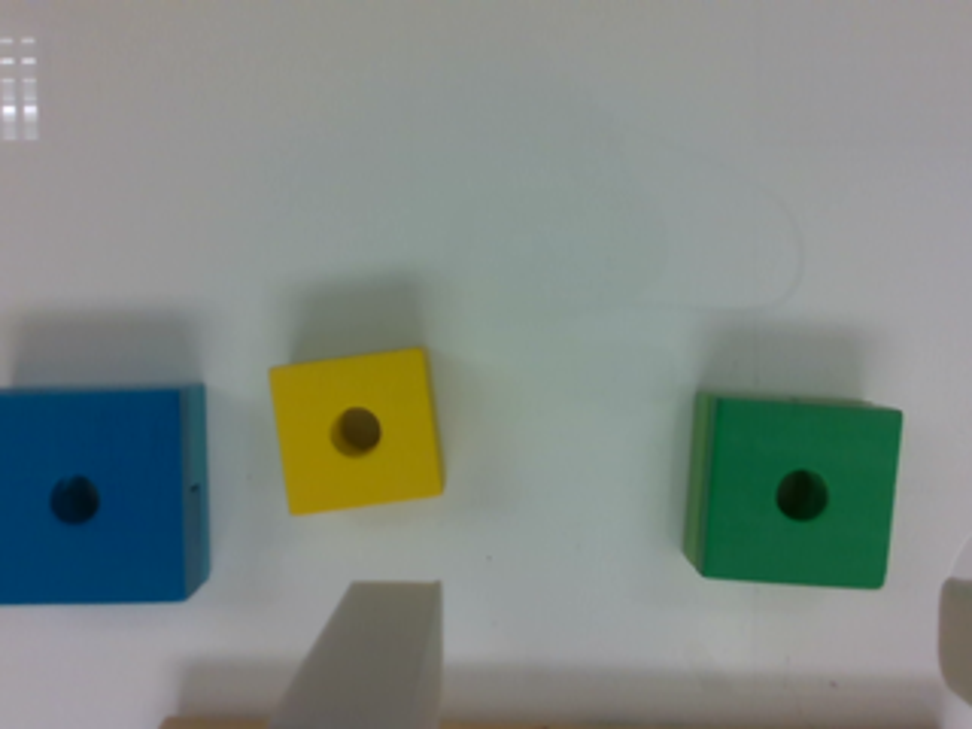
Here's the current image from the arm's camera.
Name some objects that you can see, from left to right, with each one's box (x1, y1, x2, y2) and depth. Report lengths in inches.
1. blue block: [0, 386, 210, 604], 11.4 in
2. yellow block: [270, 349, 443, 513], 12.1 in
3. green block: [683, 392, 902, 589], 12.2 in

